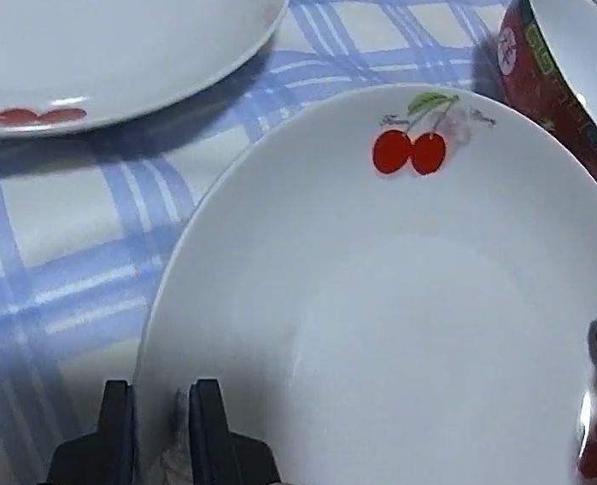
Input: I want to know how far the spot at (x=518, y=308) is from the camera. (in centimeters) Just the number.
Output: 18.5
